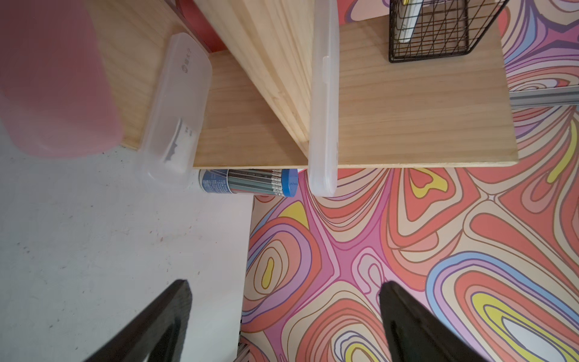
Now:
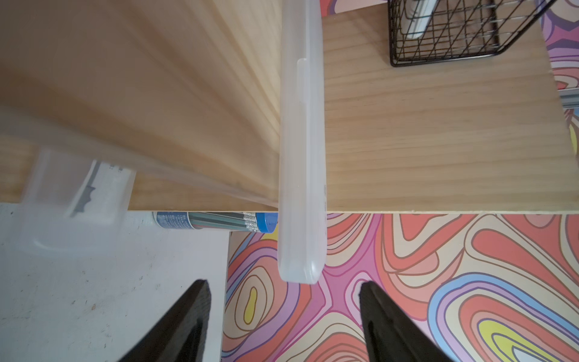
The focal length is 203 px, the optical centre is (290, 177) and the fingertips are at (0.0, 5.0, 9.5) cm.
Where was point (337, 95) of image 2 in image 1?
[349, 83]
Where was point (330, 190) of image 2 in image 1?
[340, 149]
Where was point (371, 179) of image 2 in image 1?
[370, 142]
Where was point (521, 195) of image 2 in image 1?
[473, 152]
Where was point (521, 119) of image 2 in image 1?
[478, 100]
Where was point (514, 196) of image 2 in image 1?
[469, 152]
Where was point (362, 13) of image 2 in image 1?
[370, 22]
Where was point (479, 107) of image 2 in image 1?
[449, 92]
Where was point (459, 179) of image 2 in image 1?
[431, 142]
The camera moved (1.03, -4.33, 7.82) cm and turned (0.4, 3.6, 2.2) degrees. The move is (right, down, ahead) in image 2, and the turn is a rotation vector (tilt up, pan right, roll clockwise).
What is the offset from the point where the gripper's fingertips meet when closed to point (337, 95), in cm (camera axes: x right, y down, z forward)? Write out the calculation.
Match in image 1: (349, 83)
Lens distortion: small, but non-square pixels can throw off triangulation
Estimated depth ≈ 19.8 cm
Right of the camera ≈ 4.6 cm
Down from the camera ≈ -7.5 cm
From the fingertips = (right, down, depth) − fingertips = (4.6, -7.5, 19.8) − (0.0, 5.0, 9.5) = (4.6, -12.5, 10.3) cm
If I closed now, would that point be between the fingertips? no
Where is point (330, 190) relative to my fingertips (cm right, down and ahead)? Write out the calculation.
Match in image 1: (340, 149)
Lens distortion: small, but non-square pixels can throw off triangulation
Estimated depth ≈ 18.2 cm
Right of the camera ≈ 3.6 cm
Down from the camera ≈ 1.0 cm
From the fingertips = (right, down, depth) − fingertips = (3.6, 1.0, 18.2) − (0.0, 5.0, 9.5) = (3.6, -4.0, 8.7) cm
If I closed now, would that point be between the fingertips? no
